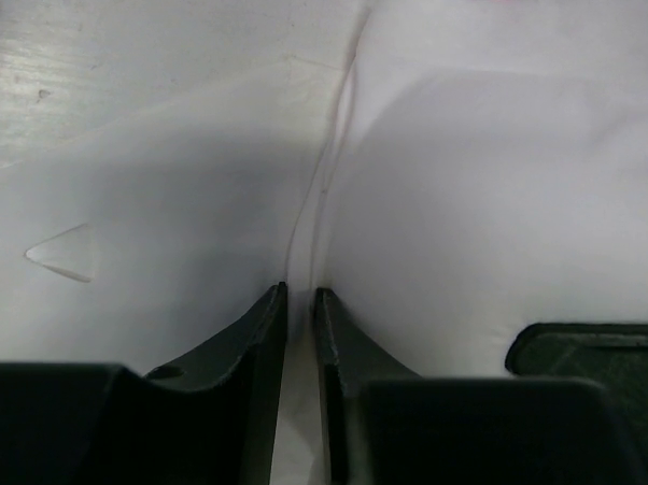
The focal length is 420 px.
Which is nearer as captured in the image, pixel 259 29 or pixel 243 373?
pixel 243 373

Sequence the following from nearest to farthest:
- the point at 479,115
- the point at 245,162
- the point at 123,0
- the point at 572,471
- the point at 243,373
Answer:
the point at 572,471 < the point at 243,373 < the point at 123,0 < the point at 245,162 < the point at 479,115

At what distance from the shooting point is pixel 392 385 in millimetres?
33

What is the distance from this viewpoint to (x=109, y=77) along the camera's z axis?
0.376 feet

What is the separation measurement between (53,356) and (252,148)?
8.7cm

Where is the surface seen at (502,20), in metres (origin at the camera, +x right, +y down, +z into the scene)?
(0.069, -0.086, 0.163)

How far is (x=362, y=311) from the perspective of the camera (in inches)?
6.64

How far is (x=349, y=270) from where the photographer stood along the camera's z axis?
6.33 inches

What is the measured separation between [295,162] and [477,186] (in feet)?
0.255

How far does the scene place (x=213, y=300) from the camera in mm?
141

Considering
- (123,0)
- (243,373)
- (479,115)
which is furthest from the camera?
(479,115)

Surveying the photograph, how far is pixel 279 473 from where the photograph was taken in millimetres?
166

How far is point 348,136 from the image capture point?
0.151m

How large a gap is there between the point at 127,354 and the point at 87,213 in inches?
1.82

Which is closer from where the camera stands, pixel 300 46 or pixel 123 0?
pixel 123 0

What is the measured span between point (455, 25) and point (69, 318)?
0.167 m

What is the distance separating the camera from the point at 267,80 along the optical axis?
0.446 feet

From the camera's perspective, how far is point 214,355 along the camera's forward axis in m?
0.084

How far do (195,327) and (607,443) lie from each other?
127 millimetres

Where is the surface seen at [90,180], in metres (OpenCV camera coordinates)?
(-0.066, -0.018, 0.117)

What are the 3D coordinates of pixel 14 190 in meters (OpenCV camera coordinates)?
(-0.082, -0.014, 0.109)

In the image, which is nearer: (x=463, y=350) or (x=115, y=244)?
(x=115, y=244)

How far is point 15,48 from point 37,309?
0.069m
